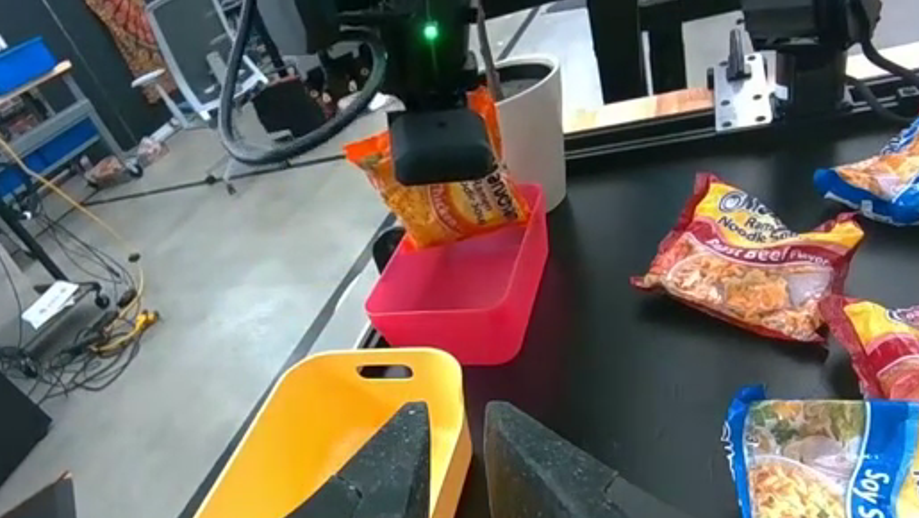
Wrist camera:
Identify whether the orange-trimmed Maruchan chicken packet near (746, 268) is left or right of the gripper in the image.
A: left
B: right
B
What's the along-axis gap between the gripper tips and the red-trimmed packet near (905, 343)?
A: 39cm
B: 80cm
C: 161cm
D: 20cm
D
How far must I push the gripper forward so the fingertips line up with the orange-trimmed Maruchan chicken packet near (746, 268)?
A: 53cm
B: 29cm
B
What lateral correction lines the TCP up with the red-trimmed packet near (905, 343)?
A: left 26cm
B: right 26cm
B
